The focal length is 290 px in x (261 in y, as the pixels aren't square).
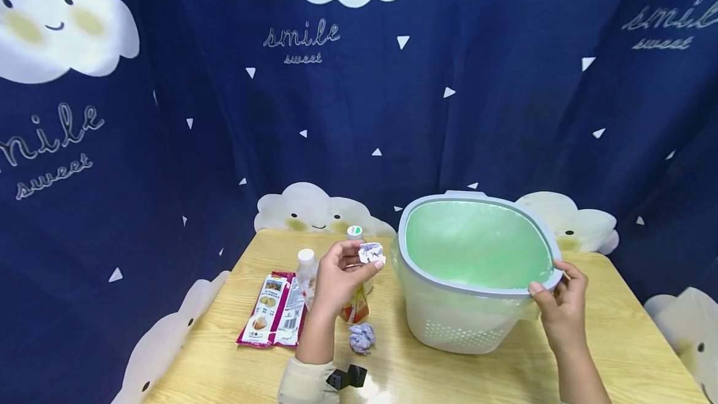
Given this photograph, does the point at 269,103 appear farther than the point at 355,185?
No

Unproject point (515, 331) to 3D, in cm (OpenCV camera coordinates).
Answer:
(32.4, 30.0, 62.6)

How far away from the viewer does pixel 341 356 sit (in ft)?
1.996

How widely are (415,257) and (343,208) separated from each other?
0.274 metres

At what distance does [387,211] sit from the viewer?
0.813 m

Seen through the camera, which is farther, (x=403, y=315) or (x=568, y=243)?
(x=568, y=243)

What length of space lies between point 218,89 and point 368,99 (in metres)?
0.333

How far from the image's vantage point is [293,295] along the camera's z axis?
73.0cm

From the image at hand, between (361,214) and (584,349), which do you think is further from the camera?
(361,214)

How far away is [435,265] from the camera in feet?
2.083

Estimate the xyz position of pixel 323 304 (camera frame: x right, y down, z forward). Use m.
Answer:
(-0.049, 0.153, 0.396)

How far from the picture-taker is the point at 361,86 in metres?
0.582

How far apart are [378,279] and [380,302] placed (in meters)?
0.072

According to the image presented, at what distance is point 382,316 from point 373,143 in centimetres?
43.9

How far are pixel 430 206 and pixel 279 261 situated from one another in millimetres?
464

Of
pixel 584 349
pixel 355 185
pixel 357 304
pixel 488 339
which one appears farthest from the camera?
pixel 355 185

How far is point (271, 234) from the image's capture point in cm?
91.2

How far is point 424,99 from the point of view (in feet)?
1.921

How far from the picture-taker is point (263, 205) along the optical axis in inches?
34.58

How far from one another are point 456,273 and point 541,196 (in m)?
0.308

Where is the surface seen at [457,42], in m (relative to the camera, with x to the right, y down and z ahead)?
(0.171, -0.308, 0.509)

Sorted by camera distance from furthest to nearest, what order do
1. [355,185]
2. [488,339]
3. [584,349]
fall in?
[355,185], [488,339], [584,349]

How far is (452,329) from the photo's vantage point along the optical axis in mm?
528
